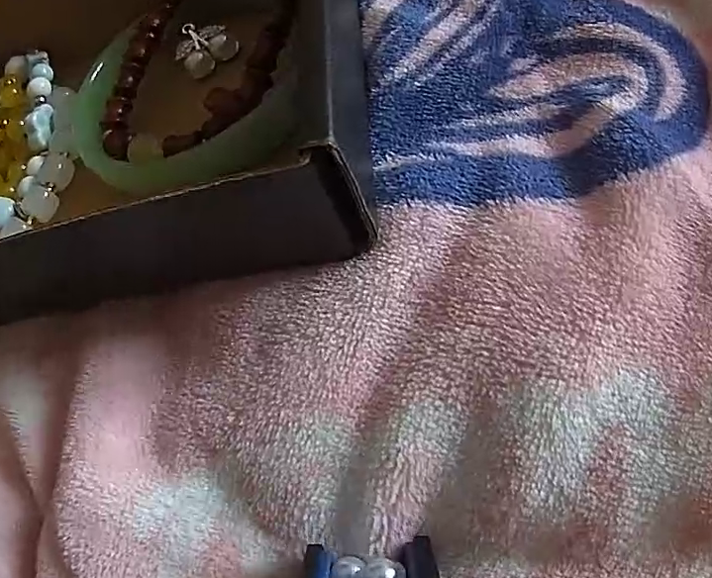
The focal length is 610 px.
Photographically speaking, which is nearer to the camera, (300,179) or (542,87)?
(300,179)

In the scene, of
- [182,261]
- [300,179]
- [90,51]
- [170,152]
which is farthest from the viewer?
[90,51]

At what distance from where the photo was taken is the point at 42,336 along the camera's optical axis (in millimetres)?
143

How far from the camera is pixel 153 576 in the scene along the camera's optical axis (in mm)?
117

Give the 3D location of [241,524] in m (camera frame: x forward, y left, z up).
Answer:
(0.117, 0.024, -0.048)

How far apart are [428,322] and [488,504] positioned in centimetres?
3.7

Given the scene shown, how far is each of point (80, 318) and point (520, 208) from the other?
0.350ft

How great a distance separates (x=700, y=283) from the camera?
11.1 centimetres

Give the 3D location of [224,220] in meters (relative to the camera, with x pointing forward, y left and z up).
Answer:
(0.110, 0.024, 0.013)

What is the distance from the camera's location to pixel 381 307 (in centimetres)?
12.3

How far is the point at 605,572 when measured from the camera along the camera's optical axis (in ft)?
0.322

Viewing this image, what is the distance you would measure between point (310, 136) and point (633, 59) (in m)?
0.092

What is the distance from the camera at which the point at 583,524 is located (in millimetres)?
102

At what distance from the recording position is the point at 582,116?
0.434 ft

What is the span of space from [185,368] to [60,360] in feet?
0.124

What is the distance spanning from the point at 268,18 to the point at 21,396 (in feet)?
0.394

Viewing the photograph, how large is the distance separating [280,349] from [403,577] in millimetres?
52

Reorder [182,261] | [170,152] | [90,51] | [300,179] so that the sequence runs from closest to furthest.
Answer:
[300,179]
[182,261]
[170,152]
[90,51]

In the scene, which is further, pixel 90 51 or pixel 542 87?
pixel 90 51

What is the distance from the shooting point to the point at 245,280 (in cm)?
13.2

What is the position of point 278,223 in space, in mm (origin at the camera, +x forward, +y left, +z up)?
(112, 14, 12)

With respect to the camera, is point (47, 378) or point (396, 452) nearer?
point (396, 452)

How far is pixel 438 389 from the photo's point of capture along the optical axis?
0.115 m
